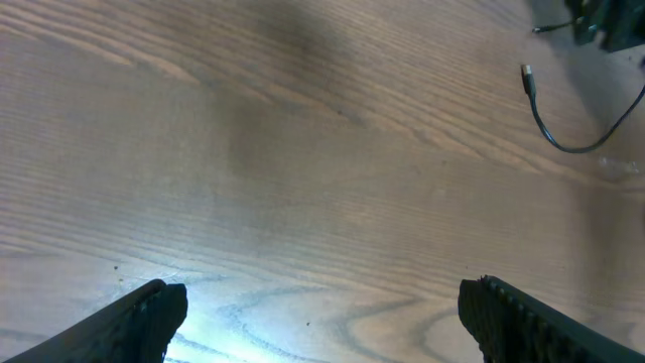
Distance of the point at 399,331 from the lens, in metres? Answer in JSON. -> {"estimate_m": 0.362}
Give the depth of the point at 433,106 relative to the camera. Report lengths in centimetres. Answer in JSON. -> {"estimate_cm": 39.9}
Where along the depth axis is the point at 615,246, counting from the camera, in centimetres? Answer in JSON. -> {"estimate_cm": 46.6}
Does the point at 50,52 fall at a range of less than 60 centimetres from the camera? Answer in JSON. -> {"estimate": true}
